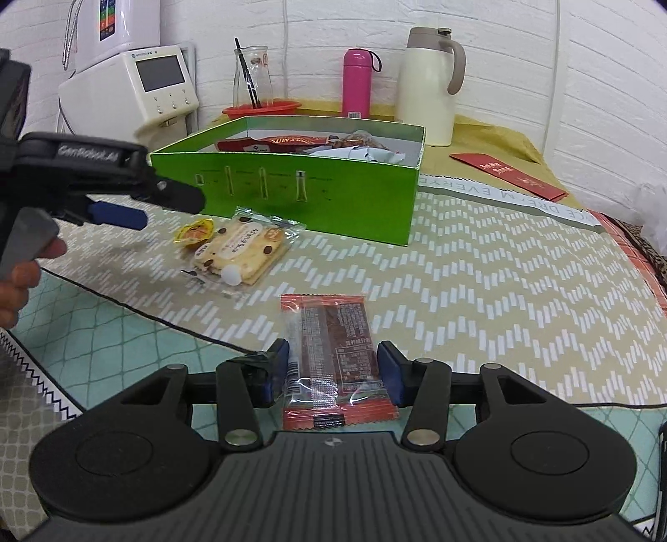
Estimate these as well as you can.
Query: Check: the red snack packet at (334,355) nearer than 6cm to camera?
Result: No.
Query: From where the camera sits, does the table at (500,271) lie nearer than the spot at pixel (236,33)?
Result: Yes.
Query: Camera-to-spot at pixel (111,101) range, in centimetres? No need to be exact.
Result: 57
